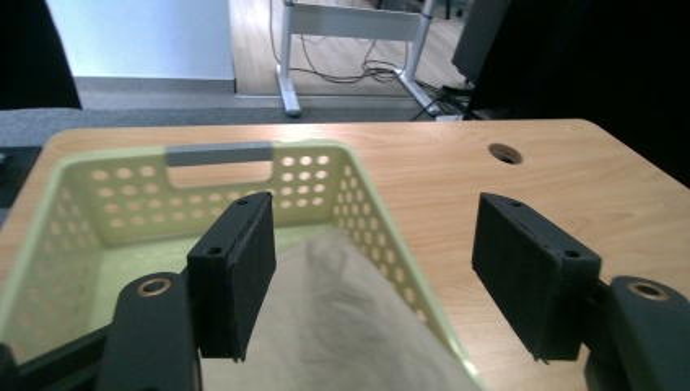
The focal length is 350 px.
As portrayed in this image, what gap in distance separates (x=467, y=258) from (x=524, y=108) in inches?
57.50

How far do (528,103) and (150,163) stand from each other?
1.634m

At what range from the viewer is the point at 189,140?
0.401m

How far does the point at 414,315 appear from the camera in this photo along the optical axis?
21.1 cm

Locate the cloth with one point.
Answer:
[342, 325]

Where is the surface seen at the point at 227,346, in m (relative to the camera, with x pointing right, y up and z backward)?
(-0.024, -0.030, -0.071)

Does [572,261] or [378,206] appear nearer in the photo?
[572,261]

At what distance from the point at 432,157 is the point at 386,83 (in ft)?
5.783

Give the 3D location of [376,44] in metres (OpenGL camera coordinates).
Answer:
(0.231, 1.098, -2.567)

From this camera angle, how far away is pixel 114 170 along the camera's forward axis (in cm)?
24.6

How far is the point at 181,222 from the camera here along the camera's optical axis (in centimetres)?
29.0

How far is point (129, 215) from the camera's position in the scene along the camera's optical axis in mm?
271

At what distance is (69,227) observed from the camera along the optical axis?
0.739 feet

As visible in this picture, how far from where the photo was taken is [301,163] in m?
0.296

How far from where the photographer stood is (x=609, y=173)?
500 millimetres

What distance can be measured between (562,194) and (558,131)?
0.614 ft

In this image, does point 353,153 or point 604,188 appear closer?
point 353,153

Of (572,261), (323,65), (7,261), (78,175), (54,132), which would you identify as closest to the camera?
(572,261)
